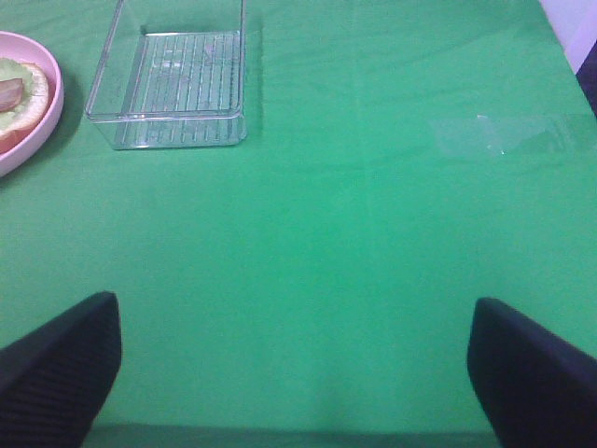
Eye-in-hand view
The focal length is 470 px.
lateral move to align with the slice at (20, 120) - left: 24.4 centimetres
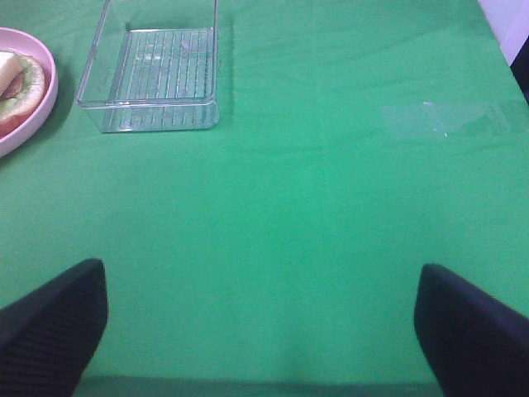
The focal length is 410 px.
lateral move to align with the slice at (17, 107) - left: 24.3 centimetres
